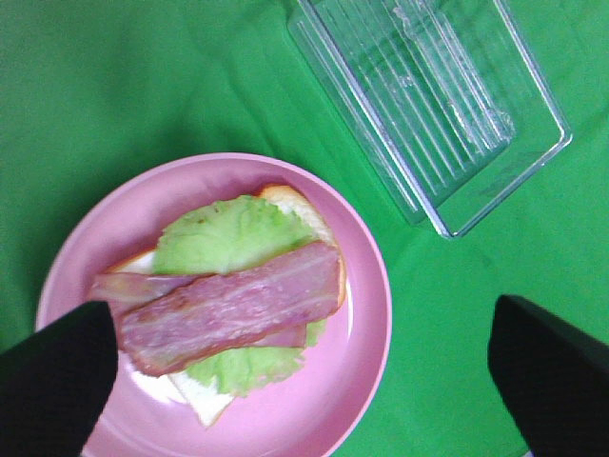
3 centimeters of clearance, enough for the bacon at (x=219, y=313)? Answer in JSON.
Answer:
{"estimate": false}
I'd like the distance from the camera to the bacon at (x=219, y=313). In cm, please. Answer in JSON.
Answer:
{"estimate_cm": 27.8}
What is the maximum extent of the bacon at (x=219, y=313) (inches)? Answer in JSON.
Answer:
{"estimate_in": 5.2}
